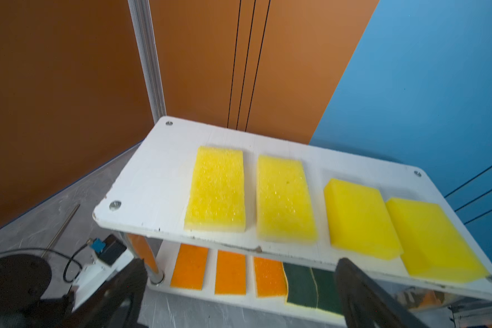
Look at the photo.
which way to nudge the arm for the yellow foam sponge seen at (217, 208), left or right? Left
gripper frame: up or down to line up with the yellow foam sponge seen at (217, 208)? Down
